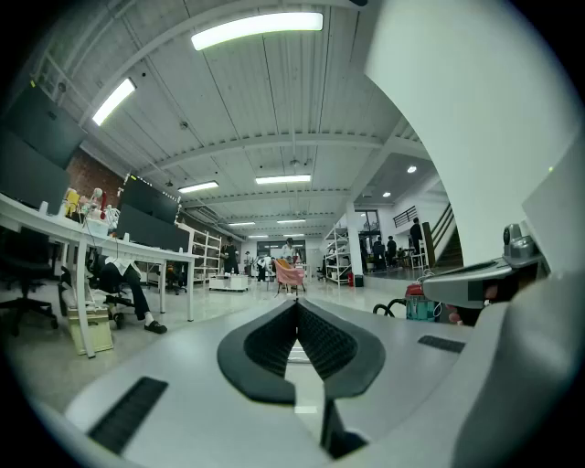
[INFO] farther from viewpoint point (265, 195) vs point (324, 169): Point (265, 195).
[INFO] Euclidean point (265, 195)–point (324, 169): 1.94 m.
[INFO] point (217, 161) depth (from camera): 2.65 m.
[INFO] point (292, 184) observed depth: 3.76 m.
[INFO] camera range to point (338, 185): 3.81 m.
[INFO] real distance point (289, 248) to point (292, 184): 1.84 m.
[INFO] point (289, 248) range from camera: 3.98 m.
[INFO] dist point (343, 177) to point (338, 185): 0.35 m.
